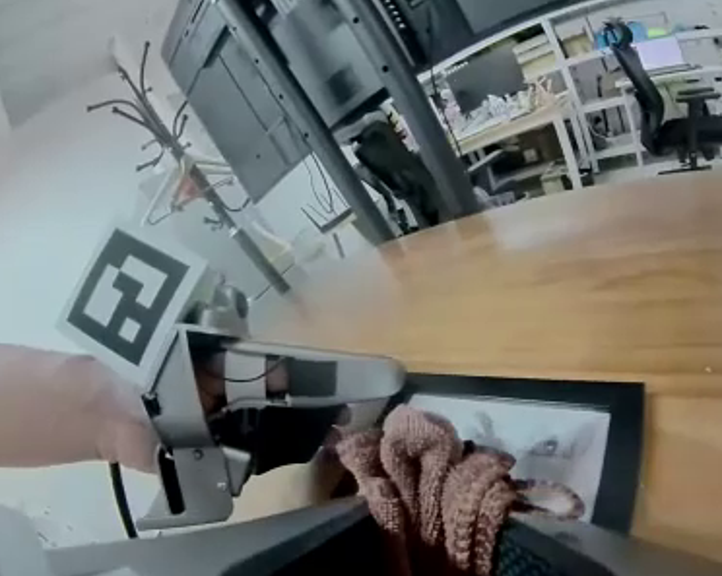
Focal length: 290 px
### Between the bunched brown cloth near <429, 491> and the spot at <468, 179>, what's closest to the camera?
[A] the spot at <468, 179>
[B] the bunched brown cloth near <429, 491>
[B]

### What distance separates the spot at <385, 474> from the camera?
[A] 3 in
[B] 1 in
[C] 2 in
[A]

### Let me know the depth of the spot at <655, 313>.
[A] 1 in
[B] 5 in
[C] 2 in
[B]

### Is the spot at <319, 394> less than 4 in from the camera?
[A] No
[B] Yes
[A]

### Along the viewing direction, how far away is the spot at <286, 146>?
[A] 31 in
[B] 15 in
[A]

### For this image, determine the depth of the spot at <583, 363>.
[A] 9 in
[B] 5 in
[B]

